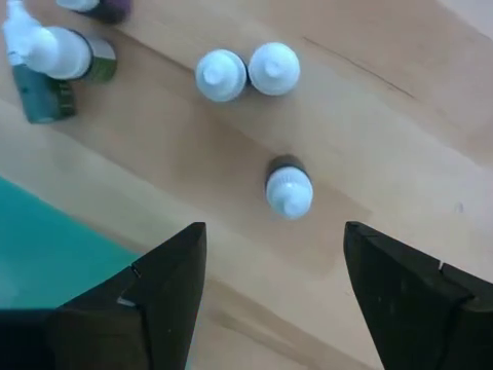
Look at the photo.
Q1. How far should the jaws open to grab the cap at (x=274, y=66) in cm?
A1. About 1.6 cm across.

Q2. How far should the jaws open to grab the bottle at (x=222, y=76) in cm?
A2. About 1.7 cm across.

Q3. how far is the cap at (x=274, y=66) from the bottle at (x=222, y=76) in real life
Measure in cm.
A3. 1.7 cm or so.

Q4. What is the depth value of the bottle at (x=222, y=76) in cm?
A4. Depth: 10.7 cm.

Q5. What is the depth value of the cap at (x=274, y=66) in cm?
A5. Close to 10.4 cm.

